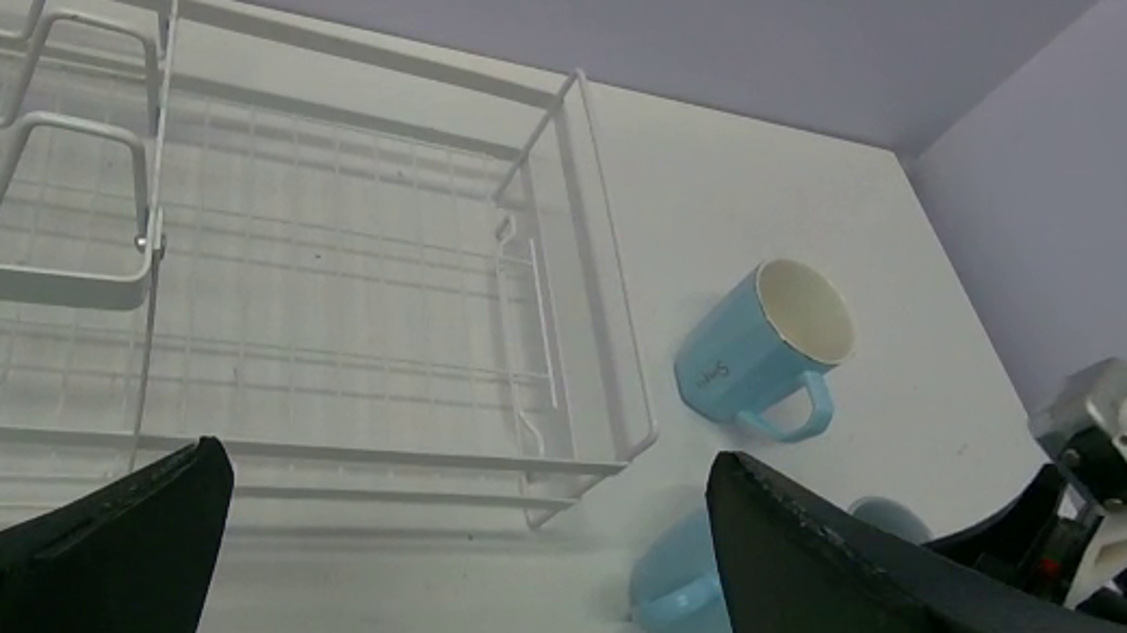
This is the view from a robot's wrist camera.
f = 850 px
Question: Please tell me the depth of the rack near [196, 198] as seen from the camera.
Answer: Around 52.7 cm.

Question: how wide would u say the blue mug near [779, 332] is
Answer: About 9.9 cm, judging by the image.

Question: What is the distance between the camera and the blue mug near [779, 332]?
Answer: I'd say 52.2 cm.

